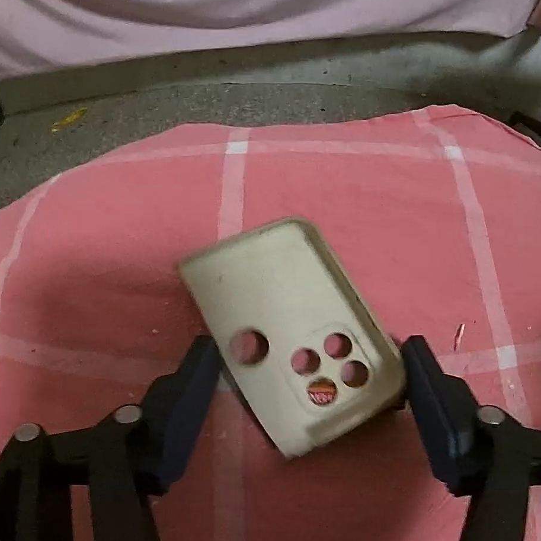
I'm about to grab the cream phone case. How wide is it?
a. 34 millimetres
b. 49 millimetres
b
What is the distance between the camera and the pink checked cloth?
a. 112 millimetres
b. 80 millimetres
c. 157 millimetres
d. 219 millimetres
a
Measure the straight-line distance from the cream phone case at x=309, y=359 to the pink checked cloth at x=55, y=309.
a. 96 millimetres
b. 150 millimetres
a
